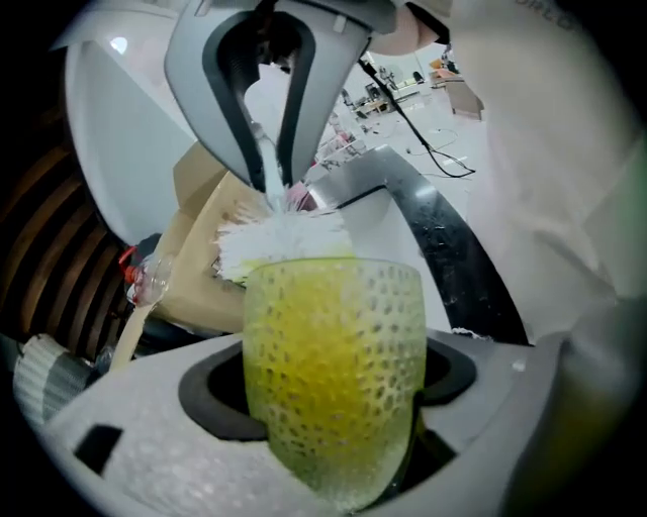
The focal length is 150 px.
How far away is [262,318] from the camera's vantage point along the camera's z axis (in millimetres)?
65

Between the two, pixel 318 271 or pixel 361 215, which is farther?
pixel 361 215

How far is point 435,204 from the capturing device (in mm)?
256

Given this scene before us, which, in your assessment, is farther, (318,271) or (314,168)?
(314,168)

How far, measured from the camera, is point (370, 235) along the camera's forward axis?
330mm

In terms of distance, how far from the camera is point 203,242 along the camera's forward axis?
0.293 metres

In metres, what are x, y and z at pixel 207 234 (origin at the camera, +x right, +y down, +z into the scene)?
(-0.286, -0.047, 0.306)

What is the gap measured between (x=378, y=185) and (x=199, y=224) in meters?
0.466

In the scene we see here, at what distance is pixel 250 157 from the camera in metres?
0.061

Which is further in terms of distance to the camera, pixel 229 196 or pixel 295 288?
pixel 229 196

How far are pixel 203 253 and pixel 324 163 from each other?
97.3 cm

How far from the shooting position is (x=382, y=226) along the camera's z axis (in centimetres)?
32.1

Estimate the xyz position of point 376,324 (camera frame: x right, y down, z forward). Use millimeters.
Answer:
(19, 28, 57)

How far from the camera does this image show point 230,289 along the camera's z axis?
0.341 m

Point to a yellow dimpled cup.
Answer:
[334, 375]

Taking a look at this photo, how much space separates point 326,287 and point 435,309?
200mm

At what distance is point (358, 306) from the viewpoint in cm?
5.9
